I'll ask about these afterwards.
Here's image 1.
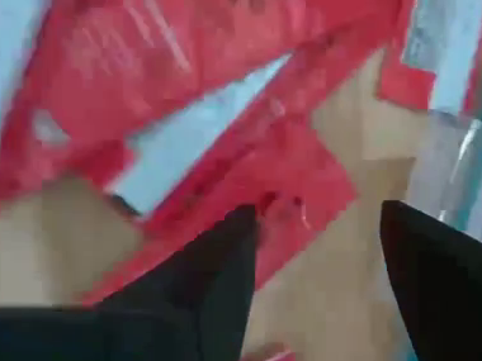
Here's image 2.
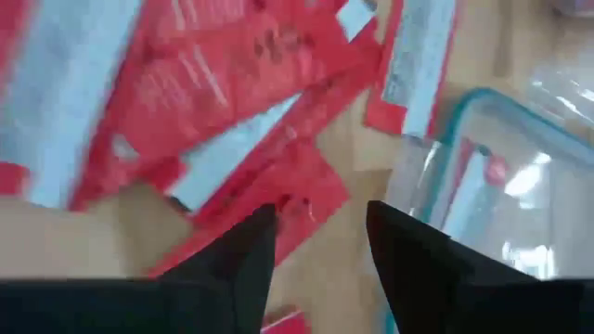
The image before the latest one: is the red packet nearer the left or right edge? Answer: right
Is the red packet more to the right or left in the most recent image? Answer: right
